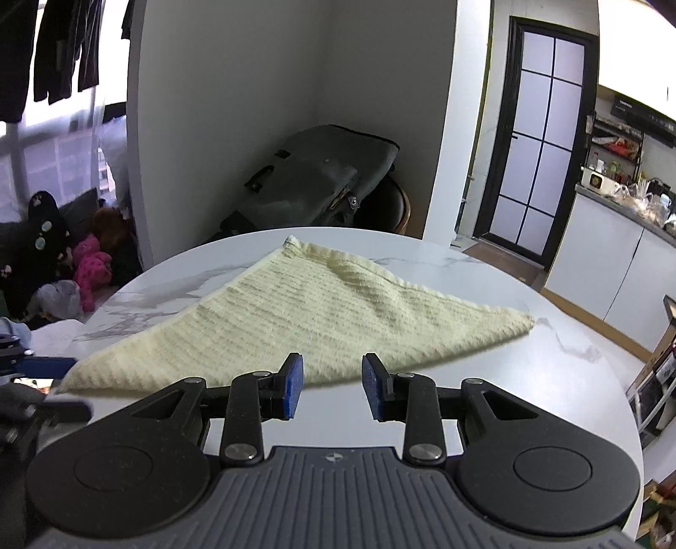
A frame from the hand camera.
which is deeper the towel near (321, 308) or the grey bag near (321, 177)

The grey bag.

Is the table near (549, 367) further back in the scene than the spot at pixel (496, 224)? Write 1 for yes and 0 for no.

0

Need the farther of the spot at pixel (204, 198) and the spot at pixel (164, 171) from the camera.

The spot at pixel (204, 198).

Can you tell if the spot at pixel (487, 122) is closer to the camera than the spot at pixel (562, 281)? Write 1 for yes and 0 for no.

0

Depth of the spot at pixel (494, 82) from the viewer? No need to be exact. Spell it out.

One thousand seven hundred eighty-nine millimetres.

